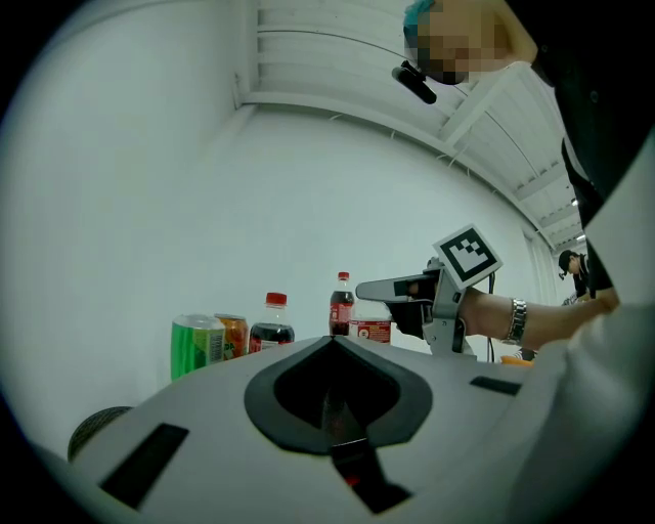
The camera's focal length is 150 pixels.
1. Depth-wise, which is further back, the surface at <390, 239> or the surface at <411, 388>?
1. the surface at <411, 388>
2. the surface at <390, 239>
2.
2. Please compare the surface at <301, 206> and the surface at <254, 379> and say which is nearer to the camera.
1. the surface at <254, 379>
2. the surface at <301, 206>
1.
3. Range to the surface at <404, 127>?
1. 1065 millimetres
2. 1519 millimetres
1.
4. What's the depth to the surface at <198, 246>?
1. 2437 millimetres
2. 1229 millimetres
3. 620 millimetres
3.
